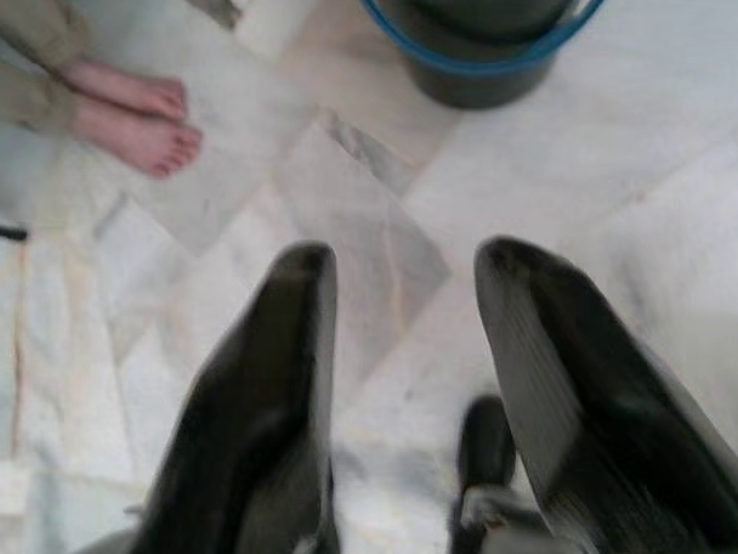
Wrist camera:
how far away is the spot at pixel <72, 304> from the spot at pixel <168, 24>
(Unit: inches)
20.6 inches

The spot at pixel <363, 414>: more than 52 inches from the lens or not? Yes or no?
no

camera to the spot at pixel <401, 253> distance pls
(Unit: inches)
27.7 inches

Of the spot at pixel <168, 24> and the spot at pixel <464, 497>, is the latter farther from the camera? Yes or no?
no

